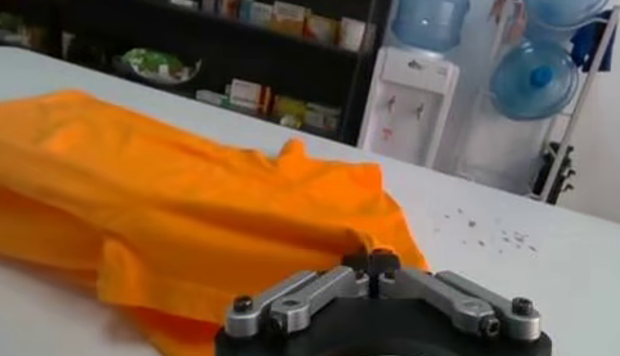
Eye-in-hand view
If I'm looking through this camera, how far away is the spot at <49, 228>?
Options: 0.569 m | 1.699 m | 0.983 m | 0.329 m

0.329 m

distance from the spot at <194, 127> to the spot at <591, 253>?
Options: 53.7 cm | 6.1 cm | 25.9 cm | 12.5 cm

53.7 cm

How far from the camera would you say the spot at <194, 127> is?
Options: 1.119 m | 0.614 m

0.614 m

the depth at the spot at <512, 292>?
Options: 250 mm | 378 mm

378 mm

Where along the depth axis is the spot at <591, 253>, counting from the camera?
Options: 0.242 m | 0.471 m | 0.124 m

0.471 m

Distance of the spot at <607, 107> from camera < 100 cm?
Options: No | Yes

No

